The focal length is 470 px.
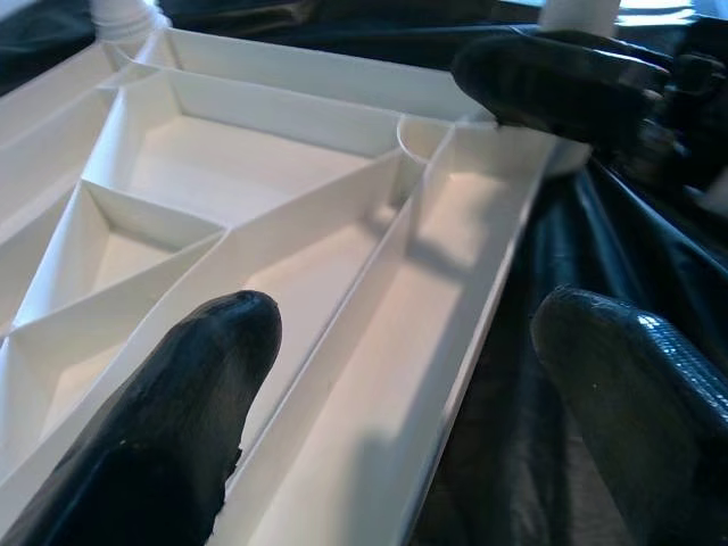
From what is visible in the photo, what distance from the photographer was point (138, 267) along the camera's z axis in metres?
0.221

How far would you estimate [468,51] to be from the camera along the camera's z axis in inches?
6.32

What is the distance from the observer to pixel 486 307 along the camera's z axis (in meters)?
0.182

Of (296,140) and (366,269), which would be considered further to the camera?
(296,140)

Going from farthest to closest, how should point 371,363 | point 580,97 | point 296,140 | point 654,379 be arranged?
point 296,140
point 371,363
point 580,97
point 654,379

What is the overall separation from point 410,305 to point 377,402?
46 mm

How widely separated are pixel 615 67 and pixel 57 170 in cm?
27.9

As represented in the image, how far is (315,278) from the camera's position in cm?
21.1

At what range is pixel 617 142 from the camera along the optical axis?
154mm

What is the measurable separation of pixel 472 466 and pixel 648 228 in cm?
15.4

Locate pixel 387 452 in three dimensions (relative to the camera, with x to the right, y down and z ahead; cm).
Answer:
(0.5, 6.3, 16.2)

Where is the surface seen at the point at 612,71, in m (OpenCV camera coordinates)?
(0.074, -0.062, 0.142)

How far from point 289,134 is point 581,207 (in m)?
0.170

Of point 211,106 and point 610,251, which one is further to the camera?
point 211,106

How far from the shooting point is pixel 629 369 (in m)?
0.072

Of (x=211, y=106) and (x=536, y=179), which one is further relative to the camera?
(x=211, y=106)

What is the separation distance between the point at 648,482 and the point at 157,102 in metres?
0.322

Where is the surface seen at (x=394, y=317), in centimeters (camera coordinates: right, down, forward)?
(0.9, 1.9, 19.7)

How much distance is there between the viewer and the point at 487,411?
0.557 ft

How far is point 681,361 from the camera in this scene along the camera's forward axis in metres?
0.066

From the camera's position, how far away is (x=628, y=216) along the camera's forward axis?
0.772 ft

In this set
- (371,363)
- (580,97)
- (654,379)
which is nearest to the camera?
(654,379)

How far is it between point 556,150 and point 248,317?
0.191 metres
